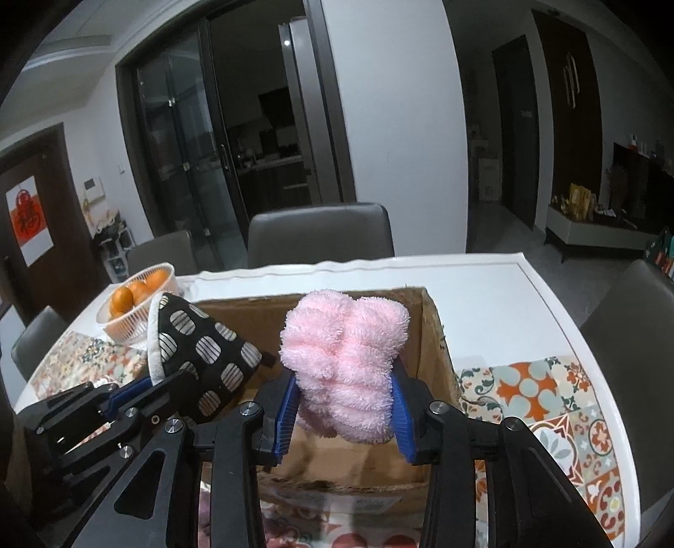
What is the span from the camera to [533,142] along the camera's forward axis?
1.72 metres

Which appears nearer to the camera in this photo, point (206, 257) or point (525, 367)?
point (525, 367)

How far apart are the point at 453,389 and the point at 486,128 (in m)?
3.64

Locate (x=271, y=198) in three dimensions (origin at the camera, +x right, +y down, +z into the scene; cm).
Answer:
(-93.0, -122.7, 323.6)

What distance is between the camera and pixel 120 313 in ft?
1.49

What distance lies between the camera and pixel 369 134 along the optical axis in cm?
107.5

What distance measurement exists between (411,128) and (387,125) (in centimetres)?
11.7

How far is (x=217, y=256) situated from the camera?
1787mm

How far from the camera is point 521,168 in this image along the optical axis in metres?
2.14

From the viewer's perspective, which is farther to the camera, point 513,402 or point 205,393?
point 513,402

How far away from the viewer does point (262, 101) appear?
268.1 centimetres

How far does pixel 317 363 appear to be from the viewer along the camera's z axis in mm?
102

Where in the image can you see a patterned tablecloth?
[568,422]

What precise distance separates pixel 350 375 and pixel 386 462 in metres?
0.18

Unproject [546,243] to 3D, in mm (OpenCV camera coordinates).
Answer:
(1919, -442, 1842)

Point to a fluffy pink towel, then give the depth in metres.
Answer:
(345, 363), 0.103 metres

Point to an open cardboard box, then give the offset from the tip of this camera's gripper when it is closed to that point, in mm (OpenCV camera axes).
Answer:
(434, 337), offset (60, -5, 33)

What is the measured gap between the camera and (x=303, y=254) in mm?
607

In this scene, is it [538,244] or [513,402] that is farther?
[538,244]

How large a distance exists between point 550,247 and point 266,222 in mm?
2432
